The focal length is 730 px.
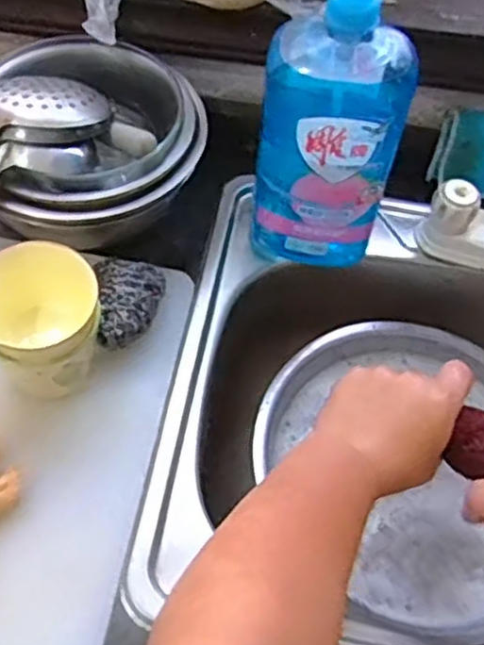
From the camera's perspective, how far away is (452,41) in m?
0.658

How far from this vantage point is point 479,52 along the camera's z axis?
651mm

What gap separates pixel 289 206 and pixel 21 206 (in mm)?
218

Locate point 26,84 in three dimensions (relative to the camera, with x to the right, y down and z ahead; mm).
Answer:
(-174, -193, 570)

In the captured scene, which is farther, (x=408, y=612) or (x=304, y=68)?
(x=408, y=612)

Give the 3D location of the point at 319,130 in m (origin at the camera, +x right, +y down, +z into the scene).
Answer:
(0.056, -0.141, 0.523)

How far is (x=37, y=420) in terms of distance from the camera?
568 mm

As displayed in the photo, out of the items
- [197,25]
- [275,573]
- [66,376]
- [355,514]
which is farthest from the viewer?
[197,25]

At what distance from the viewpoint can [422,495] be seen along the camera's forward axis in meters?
0.640

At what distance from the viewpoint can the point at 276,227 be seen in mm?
624

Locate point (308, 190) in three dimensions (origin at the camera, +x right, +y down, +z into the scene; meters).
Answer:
(0.053, -0.106, 0.578)

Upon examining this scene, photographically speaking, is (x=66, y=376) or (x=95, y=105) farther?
(x=95, y=105)

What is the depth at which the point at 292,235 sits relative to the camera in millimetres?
623

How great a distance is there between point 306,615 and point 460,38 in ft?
1.757

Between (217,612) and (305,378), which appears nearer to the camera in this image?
(217,612)

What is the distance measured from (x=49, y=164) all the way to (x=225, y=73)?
0.236 m

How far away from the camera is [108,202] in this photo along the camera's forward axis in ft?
1.985

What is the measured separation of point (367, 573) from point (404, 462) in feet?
0.678

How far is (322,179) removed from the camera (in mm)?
564

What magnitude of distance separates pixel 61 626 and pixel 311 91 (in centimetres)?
40.7

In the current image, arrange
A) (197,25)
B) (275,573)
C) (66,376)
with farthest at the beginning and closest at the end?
(197,25)
(66,376)
(275,573)

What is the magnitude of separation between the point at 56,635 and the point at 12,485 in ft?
0.325

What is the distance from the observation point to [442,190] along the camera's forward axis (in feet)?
2.096
